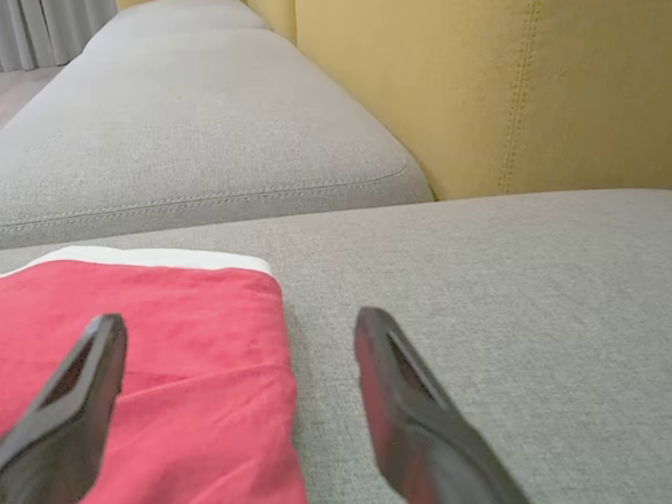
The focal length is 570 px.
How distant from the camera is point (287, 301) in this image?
293mm

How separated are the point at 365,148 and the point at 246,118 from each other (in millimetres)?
147

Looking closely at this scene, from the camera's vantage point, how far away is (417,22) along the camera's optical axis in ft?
2.222

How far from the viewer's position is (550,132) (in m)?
0.547

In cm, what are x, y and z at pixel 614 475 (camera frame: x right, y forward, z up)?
(9.3, 20.6, -7.7)

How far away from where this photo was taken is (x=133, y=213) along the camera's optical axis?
20.87 inches

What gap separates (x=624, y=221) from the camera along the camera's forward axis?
0.403 meters

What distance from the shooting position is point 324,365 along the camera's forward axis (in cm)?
24.6

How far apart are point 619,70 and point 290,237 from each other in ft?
1.099

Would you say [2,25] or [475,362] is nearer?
[475,362]

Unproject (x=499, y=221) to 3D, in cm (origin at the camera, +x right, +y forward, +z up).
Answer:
(10.5, 39.8, 1.9)

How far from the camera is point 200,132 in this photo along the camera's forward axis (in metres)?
0.626

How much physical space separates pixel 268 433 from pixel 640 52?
0.490 meters

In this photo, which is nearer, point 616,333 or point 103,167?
point 616,333

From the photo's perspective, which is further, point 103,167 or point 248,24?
point 248,24

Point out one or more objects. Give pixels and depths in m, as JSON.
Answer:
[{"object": "garment", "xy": [196, 447], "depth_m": 0.169}]

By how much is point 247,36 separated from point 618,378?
1205 mm

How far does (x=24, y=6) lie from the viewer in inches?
120.36
